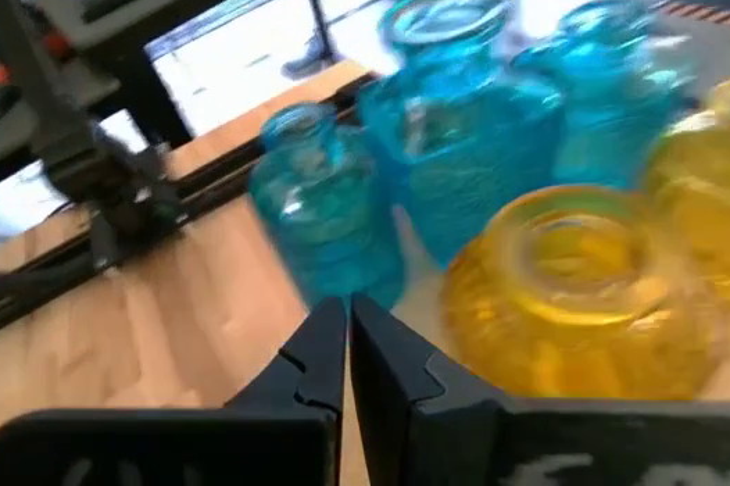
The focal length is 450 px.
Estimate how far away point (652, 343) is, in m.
0.111
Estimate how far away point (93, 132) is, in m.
0.465
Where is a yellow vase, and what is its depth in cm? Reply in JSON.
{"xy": [580, 313], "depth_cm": 10.9}
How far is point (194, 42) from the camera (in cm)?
350.7
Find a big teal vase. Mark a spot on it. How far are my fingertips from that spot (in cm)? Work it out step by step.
Where the fingertips would meet: at (344, 313), depth ≈ 10.9 cm
Big teal vase: at (461, 118), depth ≈ 17.1 cm
Forward = object depth - fingertip depth = 17.1 - 10.9 = 6.2 cm
Right of the fingertips ≈ 5.1 cm
Down from the fingertips ≈ -6.3 cm
Distance = √(forward² + right² + down²) = √(6.2² + 5.1² + (-6.3)²) = 10.2 cm
